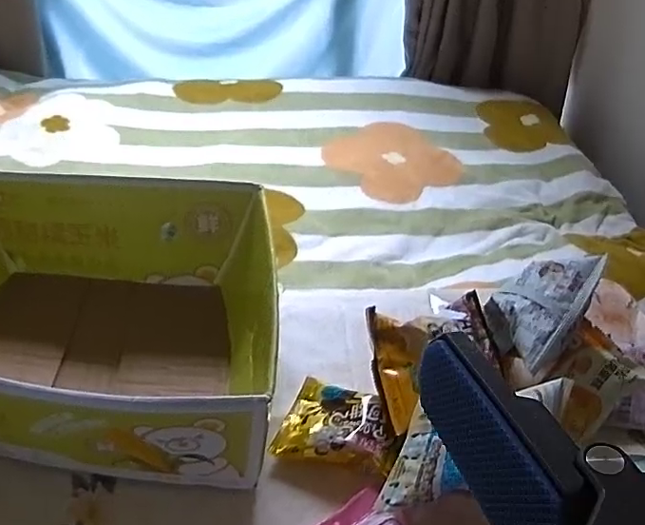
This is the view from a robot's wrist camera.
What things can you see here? I can see an open green cardboard box, a pile of packaged snacks, flowered striped bedding, curtains and part of a gripper.
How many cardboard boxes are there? Just one
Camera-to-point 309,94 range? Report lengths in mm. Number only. 1372
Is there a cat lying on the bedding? No, there is no cat in view.
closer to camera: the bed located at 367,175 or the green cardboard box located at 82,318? green cardboard box
